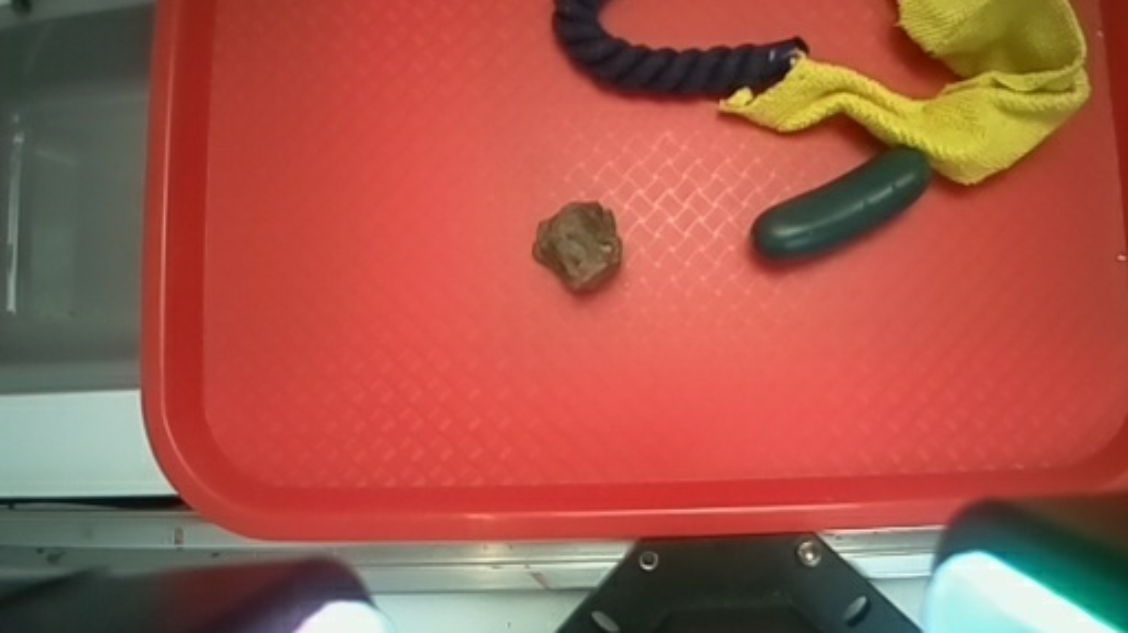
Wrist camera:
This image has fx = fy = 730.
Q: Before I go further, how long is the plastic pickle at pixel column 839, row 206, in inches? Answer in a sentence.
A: The longest side of the plastic pickle at pixel column 839, row 206 is approximately 2.9 in.
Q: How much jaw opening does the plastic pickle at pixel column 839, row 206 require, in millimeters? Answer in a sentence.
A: The plastic pickle at pixel column 839, row 206 is roughly 22 mm across.
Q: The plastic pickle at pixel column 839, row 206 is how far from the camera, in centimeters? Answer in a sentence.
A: The distance from the camera to the plastic pickle at pixel column 839, row 206 is 27.3 cm.
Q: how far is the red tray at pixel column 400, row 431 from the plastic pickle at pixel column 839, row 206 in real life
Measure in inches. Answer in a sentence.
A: The direct distance between the plastic pickle at pixel column 839, row 206 and the red tray at pixel column 400, row 431 works out to 7.5 in.
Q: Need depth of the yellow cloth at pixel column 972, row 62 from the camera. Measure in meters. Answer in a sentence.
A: The z-distance from the camera to the yellow cloth at pixel column 972, row 62 is 0.286 m.
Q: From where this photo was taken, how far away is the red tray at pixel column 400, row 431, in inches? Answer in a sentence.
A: From where the picture was taken, the red tray at pixel column 400, row 431 is about 11.3 in away.
